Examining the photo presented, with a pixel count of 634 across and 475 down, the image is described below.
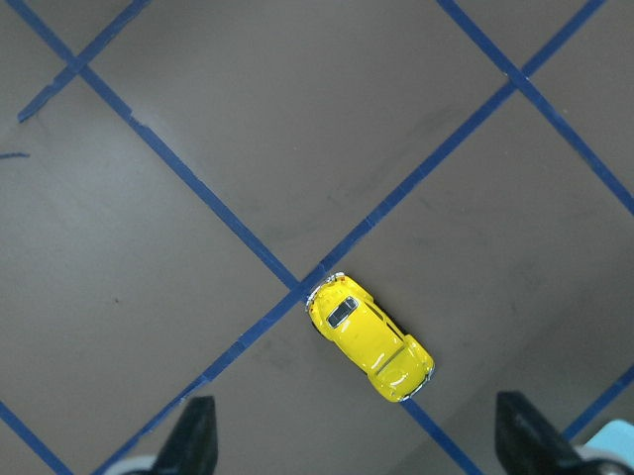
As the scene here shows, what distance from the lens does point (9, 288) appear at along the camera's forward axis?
0.36m

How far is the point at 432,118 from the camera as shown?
0.35 m

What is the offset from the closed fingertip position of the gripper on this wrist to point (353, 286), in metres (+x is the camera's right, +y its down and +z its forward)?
(0.014, -0.022, 0.188)

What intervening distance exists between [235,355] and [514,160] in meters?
0.27

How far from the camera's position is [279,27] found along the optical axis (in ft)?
1.15

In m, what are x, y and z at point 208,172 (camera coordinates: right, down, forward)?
(-0.085, -0.052, 0.357)

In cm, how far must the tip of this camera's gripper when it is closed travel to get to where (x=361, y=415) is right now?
22.8

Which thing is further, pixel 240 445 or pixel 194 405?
pixel 240 445

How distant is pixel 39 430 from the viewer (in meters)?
0.37

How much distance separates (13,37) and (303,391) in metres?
0.35

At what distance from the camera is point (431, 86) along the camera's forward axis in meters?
0.35

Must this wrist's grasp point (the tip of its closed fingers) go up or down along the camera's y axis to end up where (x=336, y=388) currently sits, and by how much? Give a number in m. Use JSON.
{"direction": "down", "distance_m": 0.062}

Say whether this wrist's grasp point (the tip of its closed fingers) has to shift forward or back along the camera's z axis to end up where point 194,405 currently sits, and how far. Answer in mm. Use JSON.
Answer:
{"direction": "back", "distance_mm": 22}

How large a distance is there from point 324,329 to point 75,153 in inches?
9.22

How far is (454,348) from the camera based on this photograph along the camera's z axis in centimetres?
36.8

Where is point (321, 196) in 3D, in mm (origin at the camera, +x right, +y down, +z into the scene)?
(2, -33, 359)

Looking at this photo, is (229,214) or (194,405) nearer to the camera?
(194,405)

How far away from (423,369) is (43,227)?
0.31m

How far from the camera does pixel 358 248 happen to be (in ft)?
1.19

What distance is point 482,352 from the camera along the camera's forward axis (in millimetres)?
367

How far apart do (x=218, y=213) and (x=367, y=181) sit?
0.12 m

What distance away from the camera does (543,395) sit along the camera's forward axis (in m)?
0.37

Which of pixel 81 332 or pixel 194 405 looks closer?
pixel 194 405

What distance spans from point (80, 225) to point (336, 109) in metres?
0.22

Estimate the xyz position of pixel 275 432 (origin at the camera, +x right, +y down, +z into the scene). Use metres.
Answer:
(-0.034, 0.156, 0.371)
